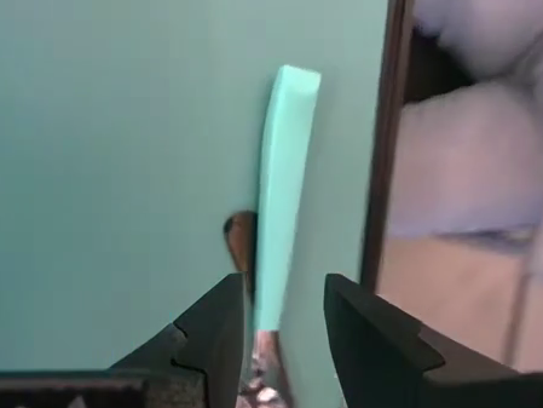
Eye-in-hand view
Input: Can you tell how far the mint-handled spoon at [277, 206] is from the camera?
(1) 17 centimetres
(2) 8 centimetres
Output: (1) 17 centimetres
